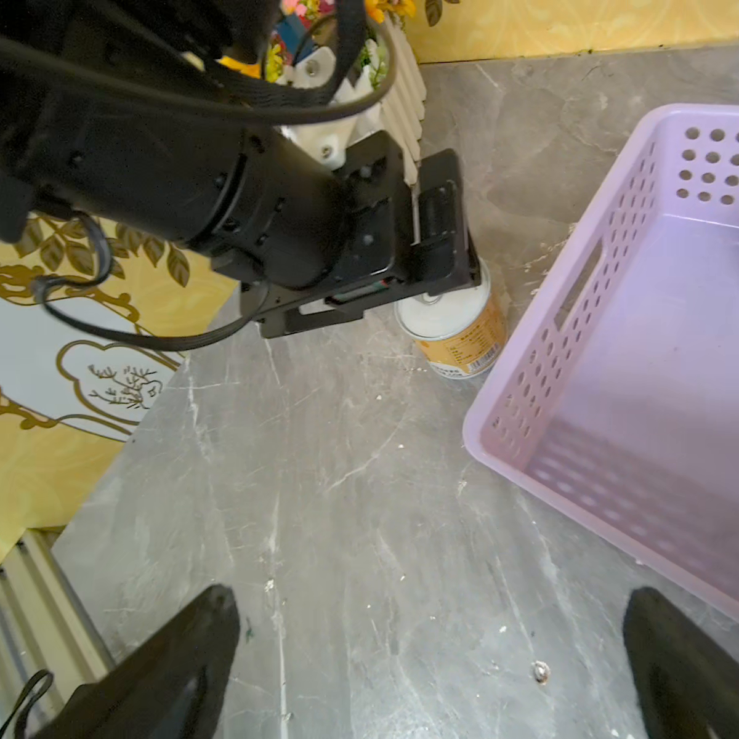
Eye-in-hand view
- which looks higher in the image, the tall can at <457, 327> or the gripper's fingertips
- In the image, the tall can at <457, 327> appears higher than the gripper's fingertips.
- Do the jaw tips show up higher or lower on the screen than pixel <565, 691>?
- In the image, the jaw tips appear higher than pixel <565, 691>.
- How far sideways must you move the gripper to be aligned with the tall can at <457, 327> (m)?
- For the tall can at <457, 327>: 0.023 metres to the right.
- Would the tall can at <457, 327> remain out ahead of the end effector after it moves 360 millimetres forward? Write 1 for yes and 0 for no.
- 0
